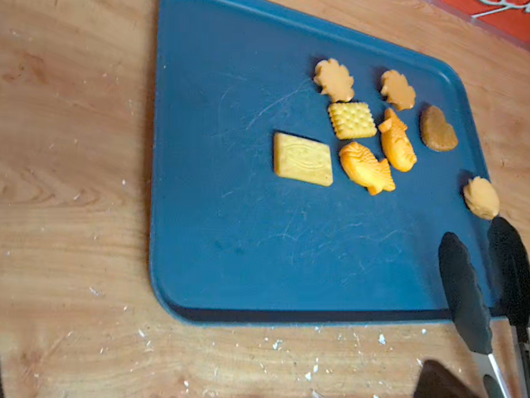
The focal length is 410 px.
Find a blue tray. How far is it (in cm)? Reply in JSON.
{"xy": [268, 249], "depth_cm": 30.9}
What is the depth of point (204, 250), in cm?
28.8
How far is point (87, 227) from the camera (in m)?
0.264
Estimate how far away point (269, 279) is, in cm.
30.2
